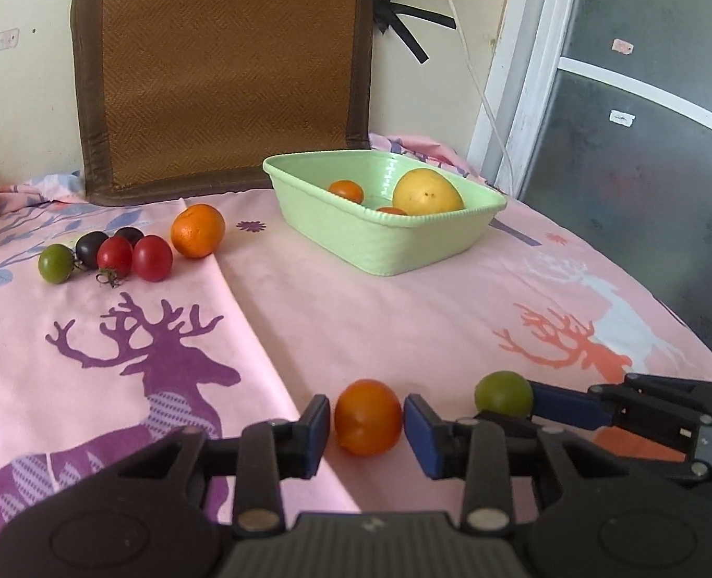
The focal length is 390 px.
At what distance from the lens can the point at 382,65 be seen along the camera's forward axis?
51.7cm

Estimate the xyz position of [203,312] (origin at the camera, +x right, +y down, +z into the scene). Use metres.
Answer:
(-0.090, 0.013, 0.216)

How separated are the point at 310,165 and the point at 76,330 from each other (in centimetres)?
25.8

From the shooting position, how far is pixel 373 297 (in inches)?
10.13

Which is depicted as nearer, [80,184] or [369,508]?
[369,508]

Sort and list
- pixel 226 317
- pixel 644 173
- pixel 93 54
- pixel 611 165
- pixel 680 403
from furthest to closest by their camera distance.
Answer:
pixel 611 165
pixel 644 173
pixel 93 54
pixel 226 317
pixel 680 403

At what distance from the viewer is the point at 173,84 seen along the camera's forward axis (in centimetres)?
38.1

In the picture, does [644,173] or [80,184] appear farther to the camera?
[644,173]

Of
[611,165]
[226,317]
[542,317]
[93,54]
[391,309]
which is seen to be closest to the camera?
[226,317]

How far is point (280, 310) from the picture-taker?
9.00 inches

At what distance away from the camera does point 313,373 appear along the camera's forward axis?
19.1cm

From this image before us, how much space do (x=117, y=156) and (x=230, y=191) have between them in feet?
0.534

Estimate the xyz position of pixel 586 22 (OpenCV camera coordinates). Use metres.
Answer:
(0.359, -0.439, 0.430)

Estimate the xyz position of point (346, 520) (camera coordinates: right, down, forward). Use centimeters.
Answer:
(-0.2, 3.8, 5.5)

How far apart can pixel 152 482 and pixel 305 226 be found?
264 millimetres

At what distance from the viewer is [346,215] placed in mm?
256

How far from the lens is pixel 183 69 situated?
1.239 feet

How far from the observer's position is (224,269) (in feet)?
0.845

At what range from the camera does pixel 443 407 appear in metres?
0.185

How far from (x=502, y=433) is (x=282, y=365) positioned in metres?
0.126

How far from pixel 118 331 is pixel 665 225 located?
0.622 m

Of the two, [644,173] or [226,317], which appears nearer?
[226,317]

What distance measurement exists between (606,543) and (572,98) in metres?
0.649
